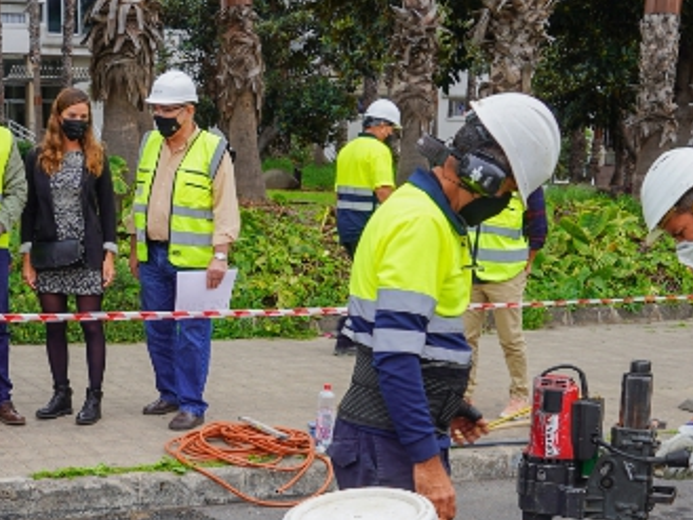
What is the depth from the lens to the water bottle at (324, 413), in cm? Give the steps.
Edges: (329, 384), (319, 452)
Physical span across the view: about 38.3 cm
Span in pixels = sqrt((329 - 319)^2 + (452 - 384)^2) = 69 px
Focal length: about 1330 px
Distance = focal length * physical span / span in pixels = 1330 * 38.3 / 69 = 738.2 cm
